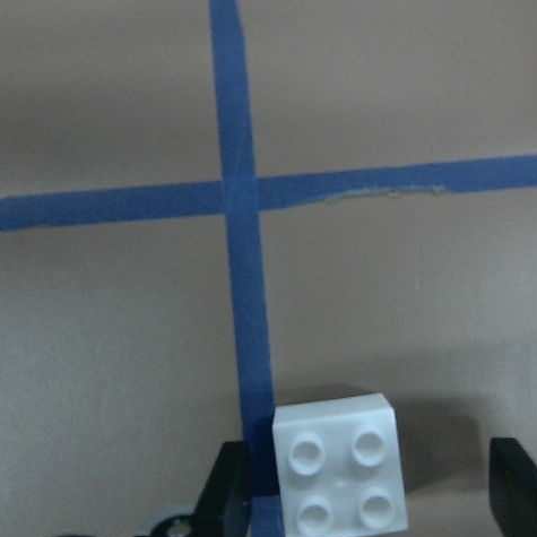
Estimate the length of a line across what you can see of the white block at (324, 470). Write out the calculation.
Physical size ≈ 3.3 cm
Endpoints: (278, 476), (399, 461)
Apparent size = √((399 - 278)² + (476 - 461)²) = 122 px
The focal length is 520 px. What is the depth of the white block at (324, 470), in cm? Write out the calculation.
Distance from the camera = focal length × physical size / apparent size = 520 × 3.3 / 122 = 14.1 cm
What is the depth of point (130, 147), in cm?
16.3
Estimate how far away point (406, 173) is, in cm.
16.5
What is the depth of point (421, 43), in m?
0.167
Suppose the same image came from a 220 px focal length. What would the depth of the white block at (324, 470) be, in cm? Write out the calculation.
Distance from the camera = focal length × physical size / apparent size = 220 × 3.3 / 122 = 6.0 cm
